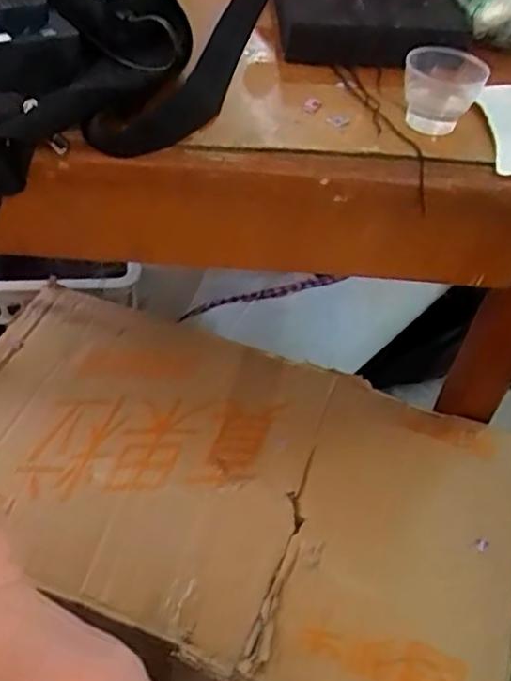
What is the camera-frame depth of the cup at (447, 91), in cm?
48.5
